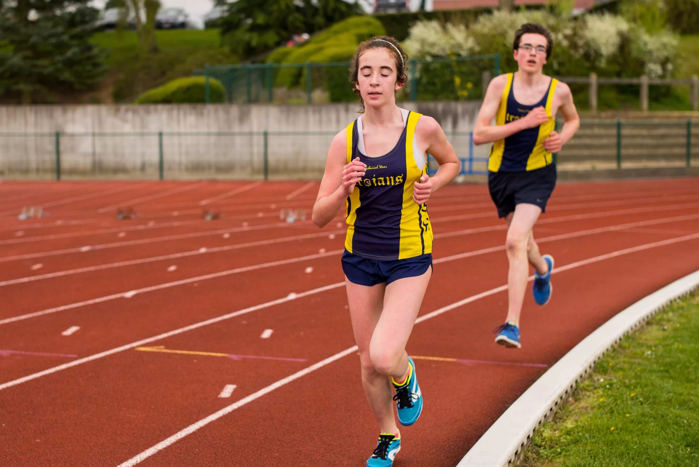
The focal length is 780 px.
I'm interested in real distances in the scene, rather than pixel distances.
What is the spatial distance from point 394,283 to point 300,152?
76.6 ft

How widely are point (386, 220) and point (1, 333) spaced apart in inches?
170

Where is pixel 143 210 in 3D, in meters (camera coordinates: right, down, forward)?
(-4.50, -0.50, 17.08)

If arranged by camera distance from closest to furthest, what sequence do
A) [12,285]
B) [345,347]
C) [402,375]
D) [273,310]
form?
[402,375] → [345,347] → [273,310] → [12,285]

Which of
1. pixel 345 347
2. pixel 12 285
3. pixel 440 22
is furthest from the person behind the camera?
pixel 440 22

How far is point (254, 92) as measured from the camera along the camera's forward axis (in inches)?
1084

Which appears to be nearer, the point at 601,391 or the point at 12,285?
the point at 601,391

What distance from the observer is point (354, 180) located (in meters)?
3.22

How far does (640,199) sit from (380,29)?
22.8 metres

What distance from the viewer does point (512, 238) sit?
548cm

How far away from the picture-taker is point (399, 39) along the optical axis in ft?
135

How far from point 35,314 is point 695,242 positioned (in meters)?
8.87

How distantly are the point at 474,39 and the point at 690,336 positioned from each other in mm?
24845

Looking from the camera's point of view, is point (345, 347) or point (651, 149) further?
point (651, 149)

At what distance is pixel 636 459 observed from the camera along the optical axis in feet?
11.6

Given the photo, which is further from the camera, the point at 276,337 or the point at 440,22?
the point at 440,22

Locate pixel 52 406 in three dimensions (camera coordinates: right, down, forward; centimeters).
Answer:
(-178, 103, 466)

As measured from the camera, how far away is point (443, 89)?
82.1ft

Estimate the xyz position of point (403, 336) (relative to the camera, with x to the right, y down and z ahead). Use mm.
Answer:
(238, 454, 3424)

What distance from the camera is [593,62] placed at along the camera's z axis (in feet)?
102

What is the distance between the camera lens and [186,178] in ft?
89.7

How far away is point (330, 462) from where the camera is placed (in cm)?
380

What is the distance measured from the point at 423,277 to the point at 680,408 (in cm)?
169
